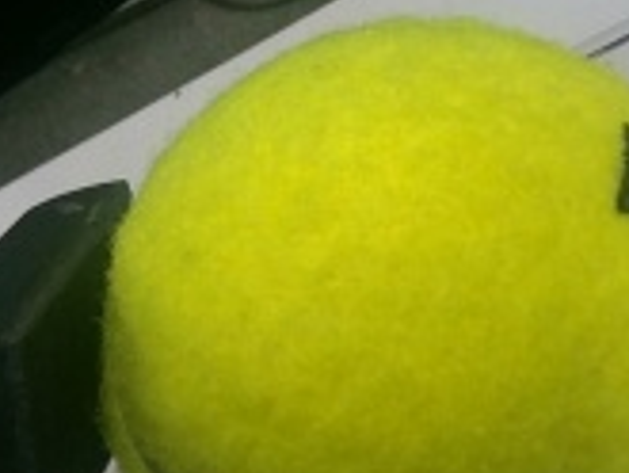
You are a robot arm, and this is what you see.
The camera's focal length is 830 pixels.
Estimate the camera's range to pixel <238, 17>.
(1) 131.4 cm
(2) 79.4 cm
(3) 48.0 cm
(1) 131.4 cm
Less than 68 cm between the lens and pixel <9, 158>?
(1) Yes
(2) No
(2) No
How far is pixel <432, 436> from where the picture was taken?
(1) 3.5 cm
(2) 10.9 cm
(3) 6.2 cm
(3) 6.2 cm
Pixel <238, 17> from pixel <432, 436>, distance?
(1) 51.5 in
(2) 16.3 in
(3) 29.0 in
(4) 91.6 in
(1) 51.5 in
